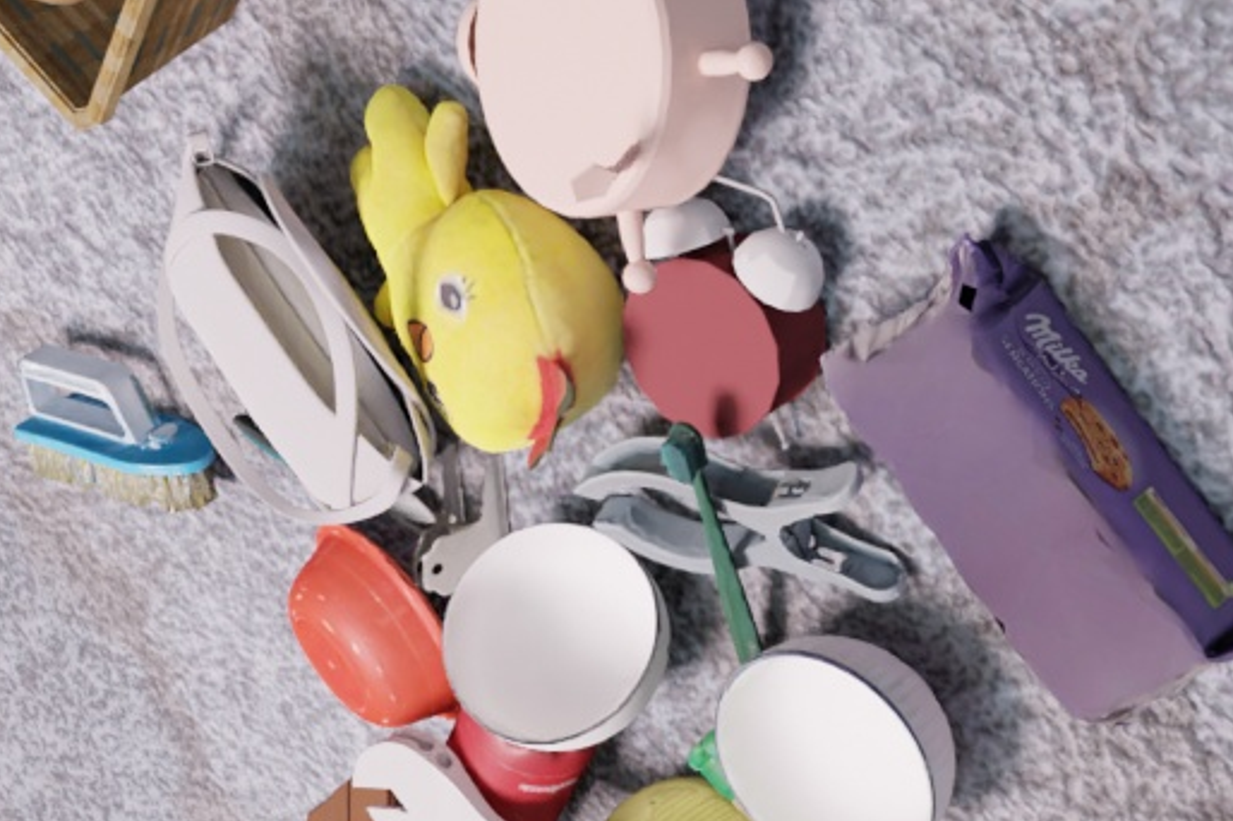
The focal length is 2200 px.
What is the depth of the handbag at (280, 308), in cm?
106.0
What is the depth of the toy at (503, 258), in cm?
102.9
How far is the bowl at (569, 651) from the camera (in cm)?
109.9
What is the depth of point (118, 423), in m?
1.25
